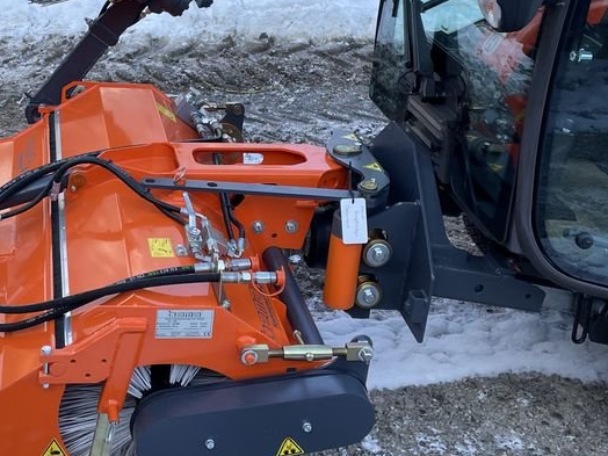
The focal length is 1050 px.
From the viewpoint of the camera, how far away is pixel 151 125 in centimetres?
295

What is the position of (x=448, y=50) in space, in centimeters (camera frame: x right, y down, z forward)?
(42, -52, 307)

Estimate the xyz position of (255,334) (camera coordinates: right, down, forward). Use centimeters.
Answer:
(-12, 25, 257)

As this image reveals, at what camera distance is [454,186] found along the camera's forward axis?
9.94 ft

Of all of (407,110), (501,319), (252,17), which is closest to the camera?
(407,110)

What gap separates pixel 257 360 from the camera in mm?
2542

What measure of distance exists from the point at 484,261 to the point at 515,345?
2.72 feet

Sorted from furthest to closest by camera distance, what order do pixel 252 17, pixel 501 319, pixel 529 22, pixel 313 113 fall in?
pixel 252 17, pixel 313 113, pixel 501 319, pixel 529 22

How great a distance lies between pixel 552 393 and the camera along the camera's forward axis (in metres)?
3.54

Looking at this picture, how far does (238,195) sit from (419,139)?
2.00 feet

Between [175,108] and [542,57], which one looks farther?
[175,108]

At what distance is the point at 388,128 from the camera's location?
316 cm

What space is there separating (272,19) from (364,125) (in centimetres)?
152

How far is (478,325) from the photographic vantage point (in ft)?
12.6

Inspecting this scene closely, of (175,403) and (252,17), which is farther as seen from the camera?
(252,17)

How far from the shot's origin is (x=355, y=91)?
5.96 metres

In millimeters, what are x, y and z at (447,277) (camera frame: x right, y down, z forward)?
(378, 128, 2909)

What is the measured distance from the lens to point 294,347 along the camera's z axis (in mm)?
2567

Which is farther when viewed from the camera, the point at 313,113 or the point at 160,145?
the point at 313,113

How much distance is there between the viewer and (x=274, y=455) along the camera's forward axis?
8.41ft

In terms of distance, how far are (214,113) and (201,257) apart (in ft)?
3.13

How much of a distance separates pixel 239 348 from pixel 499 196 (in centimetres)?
81

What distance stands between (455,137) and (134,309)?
42.6 inches
